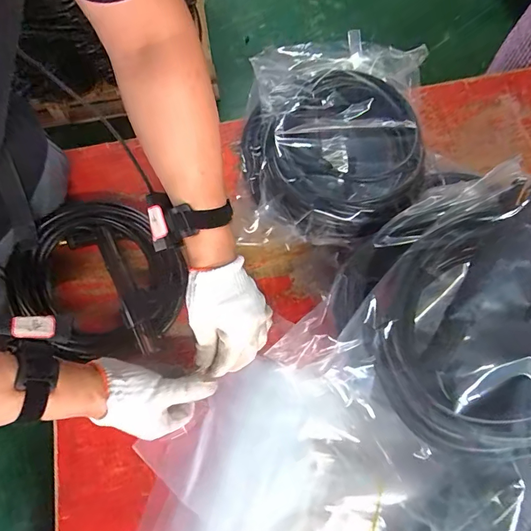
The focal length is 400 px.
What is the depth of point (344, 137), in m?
0.530
